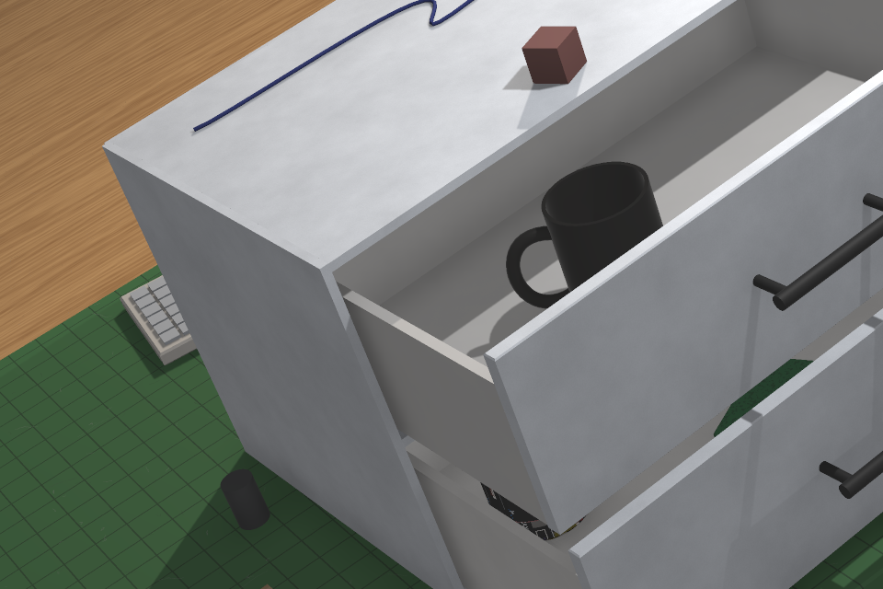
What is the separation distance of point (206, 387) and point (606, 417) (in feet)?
2.102

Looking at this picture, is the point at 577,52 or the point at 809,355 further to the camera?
the point at 809,355

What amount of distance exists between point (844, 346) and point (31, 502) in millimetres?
751

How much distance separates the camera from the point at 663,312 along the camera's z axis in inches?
51.10

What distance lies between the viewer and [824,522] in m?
1.422

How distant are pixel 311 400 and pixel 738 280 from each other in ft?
1.171

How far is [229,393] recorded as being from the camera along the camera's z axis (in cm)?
170.2

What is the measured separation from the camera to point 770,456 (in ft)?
4.500

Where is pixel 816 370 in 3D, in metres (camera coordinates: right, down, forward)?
(0.242, 0.049, 1.375)

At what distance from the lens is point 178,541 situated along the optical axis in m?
1.692

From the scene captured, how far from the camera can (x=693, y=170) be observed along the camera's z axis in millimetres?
1595

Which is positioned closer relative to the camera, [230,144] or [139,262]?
[230,144]

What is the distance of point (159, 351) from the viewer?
1907 mm

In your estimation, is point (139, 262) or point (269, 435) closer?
point (269, 435)

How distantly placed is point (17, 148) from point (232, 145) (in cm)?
291.6

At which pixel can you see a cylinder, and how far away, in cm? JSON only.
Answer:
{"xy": [245, 499], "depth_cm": 165.8}

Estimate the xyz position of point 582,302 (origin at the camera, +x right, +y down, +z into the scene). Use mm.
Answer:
(83, 5, 1257)

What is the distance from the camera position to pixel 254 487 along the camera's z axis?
1.662m
